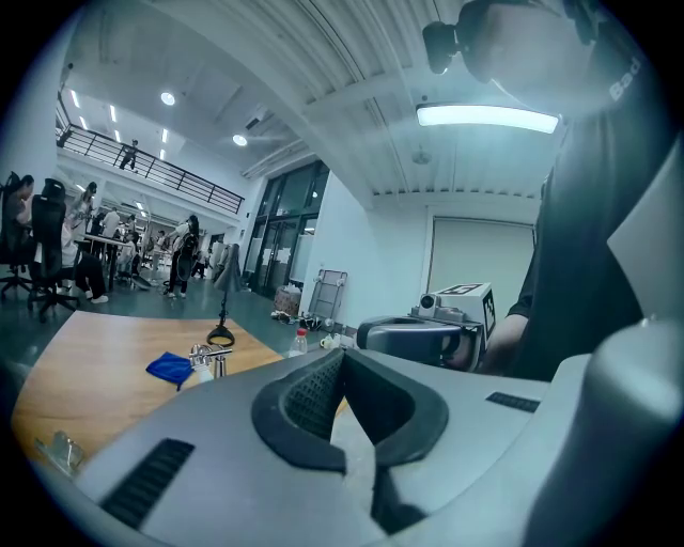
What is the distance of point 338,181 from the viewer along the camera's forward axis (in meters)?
3.419

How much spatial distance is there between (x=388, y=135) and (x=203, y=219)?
20.972 ft

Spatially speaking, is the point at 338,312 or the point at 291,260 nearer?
the point at 338,312

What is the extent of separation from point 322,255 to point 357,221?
981 millimetres

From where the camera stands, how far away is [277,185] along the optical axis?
17.007 ft

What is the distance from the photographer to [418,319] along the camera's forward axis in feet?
0.614

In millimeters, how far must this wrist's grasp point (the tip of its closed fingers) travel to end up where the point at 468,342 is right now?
134

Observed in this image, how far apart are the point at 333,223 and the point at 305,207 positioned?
146.6 cm

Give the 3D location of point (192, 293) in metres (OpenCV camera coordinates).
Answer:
(-3.450, 0.513, 2.943)

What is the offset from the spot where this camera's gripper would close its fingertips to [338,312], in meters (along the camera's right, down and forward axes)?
(-0.072, 0.693, 2.743)

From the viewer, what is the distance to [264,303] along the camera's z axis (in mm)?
3618

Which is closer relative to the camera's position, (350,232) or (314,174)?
(350,232)

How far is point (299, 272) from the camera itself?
387.5 centimetres

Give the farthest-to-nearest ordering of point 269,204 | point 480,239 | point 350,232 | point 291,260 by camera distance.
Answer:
point 269,204 → point 291,260 → point 350,232 → point 480,239

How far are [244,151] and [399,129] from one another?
5.671 meters

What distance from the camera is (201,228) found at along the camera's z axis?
5047 millimetres

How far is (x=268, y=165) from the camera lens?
4954 millimetres

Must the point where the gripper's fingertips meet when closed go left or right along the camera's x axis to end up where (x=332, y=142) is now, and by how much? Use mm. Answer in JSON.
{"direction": "left", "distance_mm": 113}

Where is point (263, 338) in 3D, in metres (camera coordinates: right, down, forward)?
(-1.076, 0.922, 2.000)

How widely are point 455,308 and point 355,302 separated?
2.625m

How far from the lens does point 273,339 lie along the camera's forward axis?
6.708 feet

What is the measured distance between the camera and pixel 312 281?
325.7 centimetres

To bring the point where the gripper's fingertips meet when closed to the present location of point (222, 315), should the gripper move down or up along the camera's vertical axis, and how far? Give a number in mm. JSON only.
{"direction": "down", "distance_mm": 201}

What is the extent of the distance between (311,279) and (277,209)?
3.060m

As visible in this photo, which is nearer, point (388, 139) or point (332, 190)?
point (388, 139)

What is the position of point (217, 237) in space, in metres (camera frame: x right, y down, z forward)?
(-5.081, -1.375, 5.586)

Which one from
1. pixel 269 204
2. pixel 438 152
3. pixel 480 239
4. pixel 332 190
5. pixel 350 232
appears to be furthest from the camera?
pixel 269 204
